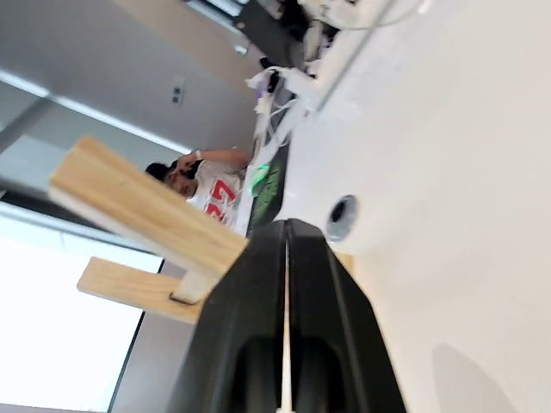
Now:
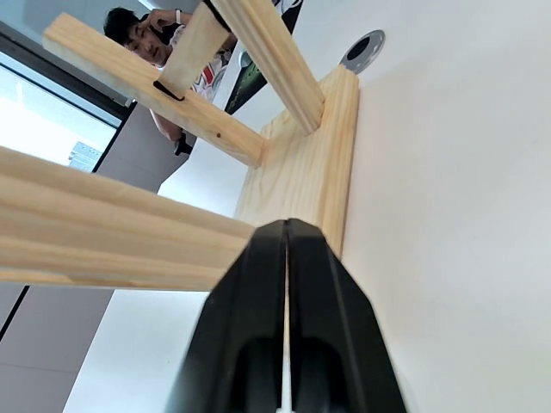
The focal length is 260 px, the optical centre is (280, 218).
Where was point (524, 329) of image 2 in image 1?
out of view
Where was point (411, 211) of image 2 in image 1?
out of view
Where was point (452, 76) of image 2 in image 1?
[428, 276]
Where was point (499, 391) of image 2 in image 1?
out of view
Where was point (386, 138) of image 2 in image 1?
[387, 340]
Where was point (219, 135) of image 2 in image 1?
hidden
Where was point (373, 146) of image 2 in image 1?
hidden
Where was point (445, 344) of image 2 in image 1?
out of view
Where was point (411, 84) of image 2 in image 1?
[393, 273]
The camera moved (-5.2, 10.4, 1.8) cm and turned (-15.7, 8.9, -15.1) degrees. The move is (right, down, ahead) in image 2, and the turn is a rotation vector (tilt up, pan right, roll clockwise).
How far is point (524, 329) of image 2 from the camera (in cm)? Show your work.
Match in image 1: out of view, so can't triangulate
Depth ≈ 9.7 cm
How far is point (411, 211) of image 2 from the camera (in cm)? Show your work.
Match in image 1: out of view, so can't triangulate
Depth ≈ 15.3 cm
